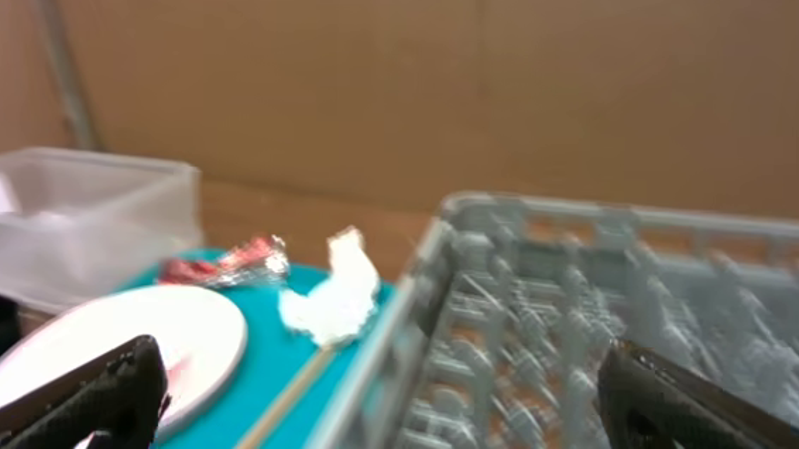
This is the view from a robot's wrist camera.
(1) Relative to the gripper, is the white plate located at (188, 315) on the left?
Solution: Yes
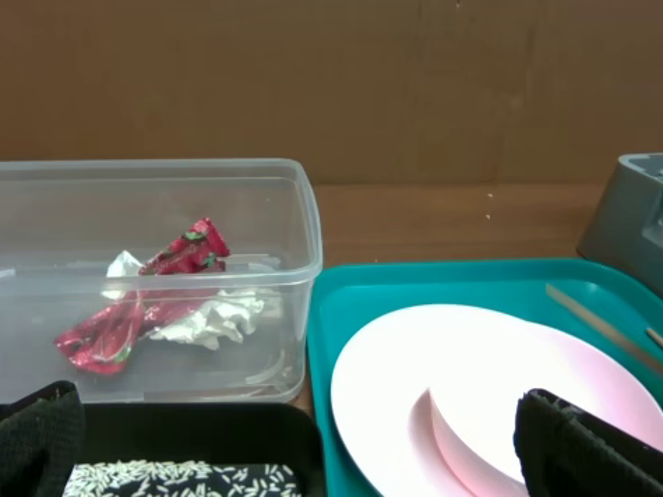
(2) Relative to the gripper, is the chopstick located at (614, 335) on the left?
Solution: No
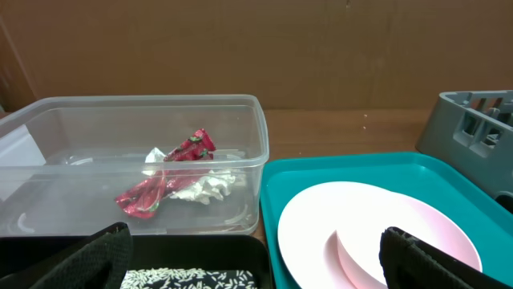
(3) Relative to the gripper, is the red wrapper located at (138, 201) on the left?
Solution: Yes
